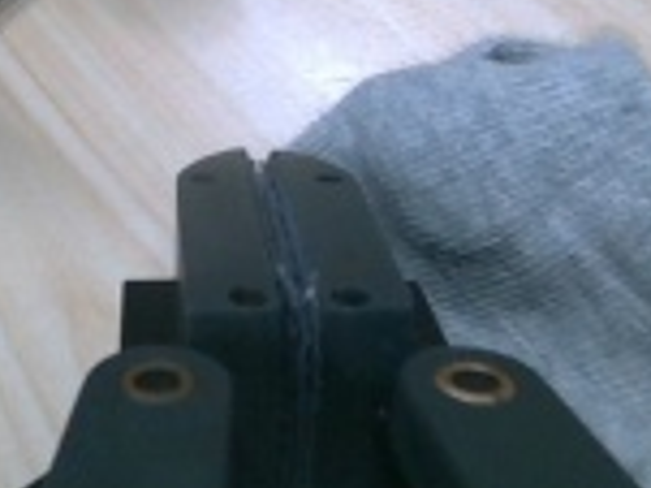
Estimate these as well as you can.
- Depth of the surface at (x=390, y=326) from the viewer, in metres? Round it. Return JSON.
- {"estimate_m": 0.08}
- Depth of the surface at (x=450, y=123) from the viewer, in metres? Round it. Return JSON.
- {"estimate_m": 0.11}
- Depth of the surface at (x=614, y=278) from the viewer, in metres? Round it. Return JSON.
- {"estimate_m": 0.10}
